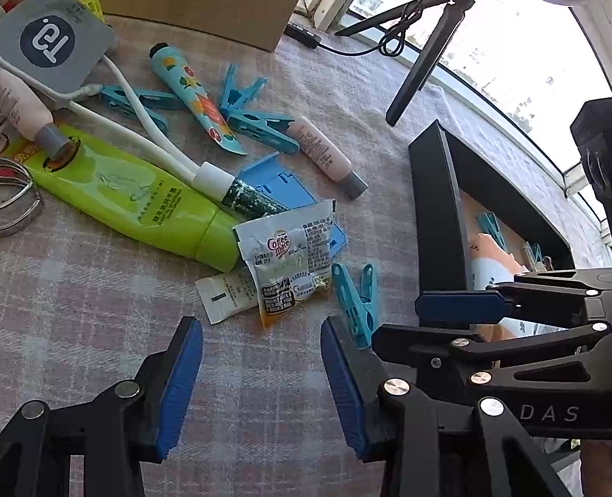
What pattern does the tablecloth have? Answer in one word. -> Plaid
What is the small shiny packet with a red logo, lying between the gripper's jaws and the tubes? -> It is a Coffee-mate sachet.
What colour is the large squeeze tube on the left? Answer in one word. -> Green
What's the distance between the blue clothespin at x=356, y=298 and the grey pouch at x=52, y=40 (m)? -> 0.241
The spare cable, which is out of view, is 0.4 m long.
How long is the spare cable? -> The spare cable is 0.4 m long.
